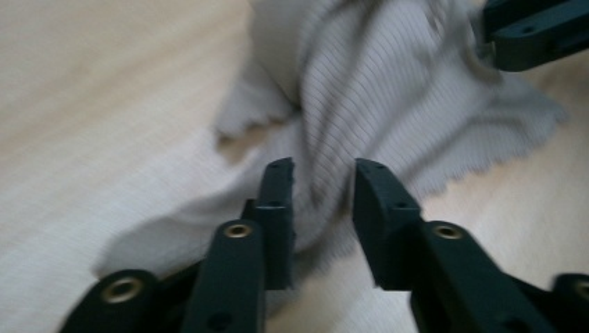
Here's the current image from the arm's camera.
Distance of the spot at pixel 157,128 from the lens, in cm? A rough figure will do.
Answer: 13cm, roughly.
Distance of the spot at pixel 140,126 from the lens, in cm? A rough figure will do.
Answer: 13cm, roughly.
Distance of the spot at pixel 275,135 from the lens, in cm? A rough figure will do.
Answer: 12cm, roughly.
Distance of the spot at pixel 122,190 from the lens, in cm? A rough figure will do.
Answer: 12cm, roughly.
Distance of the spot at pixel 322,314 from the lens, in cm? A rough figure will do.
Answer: 11cm, roughly.
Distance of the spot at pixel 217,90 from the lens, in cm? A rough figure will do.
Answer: 14cm, roughly.
